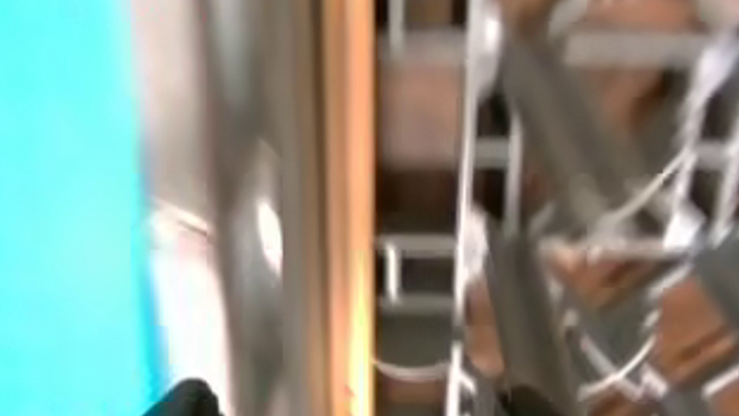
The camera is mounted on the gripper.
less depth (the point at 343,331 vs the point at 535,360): the point at 535,360
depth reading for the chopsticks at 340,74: 0.162 metres
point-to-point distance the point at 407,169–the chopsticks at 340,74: 0.041 metres
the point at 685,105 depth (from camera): 0.180 metres
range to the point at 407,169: 0.195 metres
